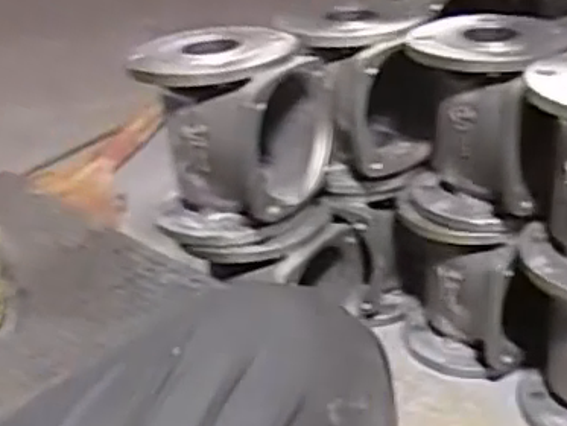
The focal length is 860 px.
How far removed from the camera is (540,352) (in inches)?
37.04

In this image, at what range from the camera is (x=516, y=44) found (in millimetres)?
858

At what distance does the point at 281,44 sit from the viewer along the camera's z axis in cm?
93.4

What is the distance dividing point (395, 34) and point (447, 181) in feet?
0.58

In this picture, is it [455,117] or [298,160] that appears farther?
[298,160]

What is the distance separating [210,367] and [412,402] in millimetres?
673

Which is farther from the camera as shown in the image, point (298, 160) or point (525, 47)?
point (298, 160)

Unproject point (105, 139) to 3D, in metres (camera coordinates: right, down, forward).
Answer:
(-0.344, -0.147, 1.782)

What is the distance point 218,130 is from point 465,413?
417mm

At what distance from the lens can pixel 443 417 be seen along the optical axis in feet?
3.15

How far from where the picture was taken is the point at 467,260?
96.0cm

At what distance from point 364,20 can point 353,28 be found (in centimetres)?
1.7

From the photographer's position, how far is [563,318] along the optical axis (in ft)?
2.81

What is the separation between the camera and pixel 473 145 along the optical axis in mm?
893

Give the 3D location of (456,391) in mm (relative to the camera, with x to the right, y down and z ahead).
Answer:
(204, 210, 997)

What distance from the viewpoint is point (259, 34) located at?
37.96 inches

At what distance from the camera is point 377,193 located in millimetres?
1031

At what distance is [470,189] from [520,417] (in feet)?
0.85

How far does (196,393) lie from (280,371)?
1.32 inches

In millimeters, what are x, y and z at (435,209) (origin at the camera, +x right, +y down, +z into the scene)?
(173, -4, 961)
